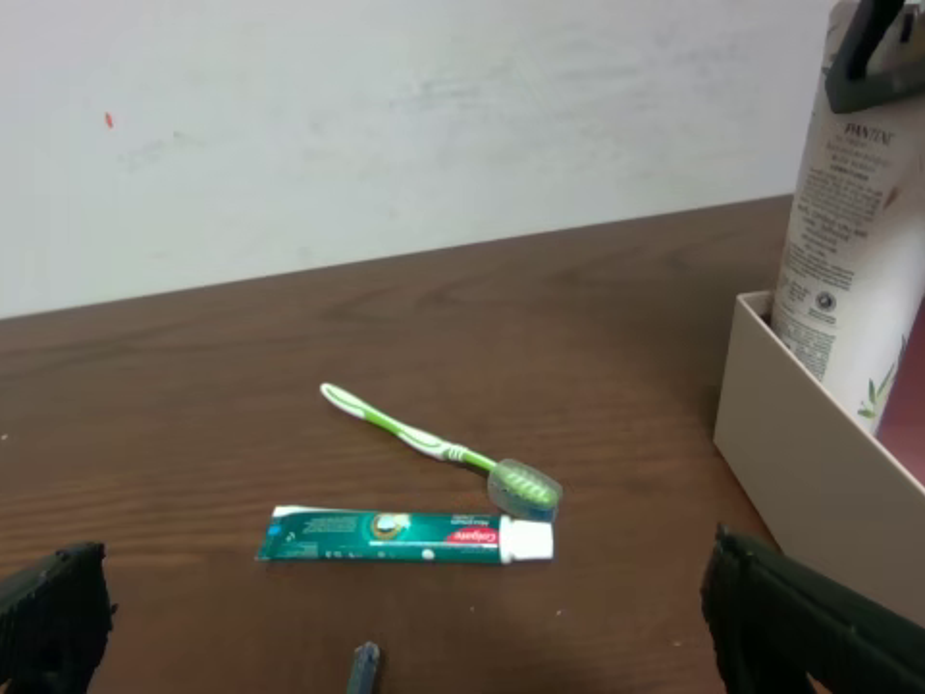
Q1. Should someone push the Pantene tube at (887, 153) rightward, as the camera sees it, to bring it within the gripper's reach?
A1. no

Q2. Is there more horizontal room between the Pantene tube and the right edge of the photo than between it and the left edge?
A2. no

